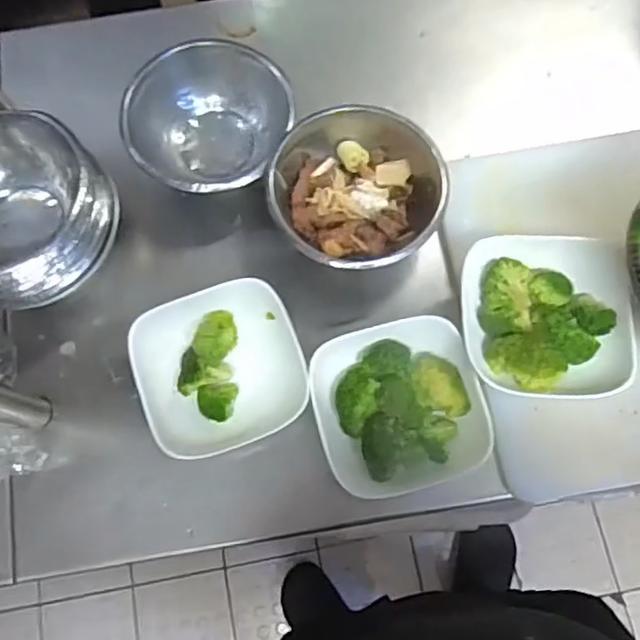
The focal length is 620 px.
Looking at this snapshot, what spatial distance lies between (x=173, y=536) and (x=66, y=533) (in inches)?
4.01

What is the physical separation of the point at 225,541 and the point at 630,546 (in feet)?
3.509

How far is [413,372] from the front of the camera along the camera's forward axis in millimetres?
569

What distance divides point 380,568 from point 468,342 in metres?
0.905

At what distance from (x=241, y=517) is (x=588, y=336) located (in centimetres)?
36.6

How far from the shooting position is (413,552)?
132.6 cm

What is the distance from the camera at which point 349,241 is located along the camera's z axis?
0.617 metres

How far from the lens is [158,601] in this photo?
1.301 m

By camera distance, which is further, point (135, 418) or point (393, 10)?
point (393, 10)

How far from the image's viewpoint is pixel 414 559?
1320 mm

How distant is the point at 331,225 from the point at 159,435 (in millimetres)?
258

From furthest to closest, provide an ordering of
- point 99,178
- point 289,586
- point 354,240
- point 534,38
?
1. point 289,586
2. point 534,38
3. point 354,240
4. point 99,178

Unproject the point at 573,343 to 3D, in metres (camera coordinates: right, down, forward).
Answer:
(0.225, 0.021, 0.556)

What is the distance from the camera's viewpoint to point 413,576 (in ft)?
4.279

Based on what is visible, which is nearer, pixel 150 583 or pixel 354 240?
pixel 354 240

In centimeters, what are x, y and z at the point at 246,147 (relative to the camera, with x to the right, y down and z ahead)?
(-7.8, -18.6, 67.1)

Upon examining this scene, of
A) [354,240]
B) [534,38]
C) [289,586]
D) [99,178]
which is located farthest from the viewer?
[289,586]

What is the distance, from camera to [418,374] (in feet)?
1.864

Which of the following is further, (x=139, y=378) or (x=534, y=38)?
(x=534, y=38)

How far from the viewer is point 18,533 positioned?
0.580m

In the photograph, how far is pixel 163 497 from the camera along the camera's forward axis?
0.586 metres

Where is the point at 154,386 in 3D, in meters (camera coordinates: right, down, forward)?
(-0.153, 0.062, 0.576)

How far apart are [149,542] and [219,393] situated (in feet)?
0.510
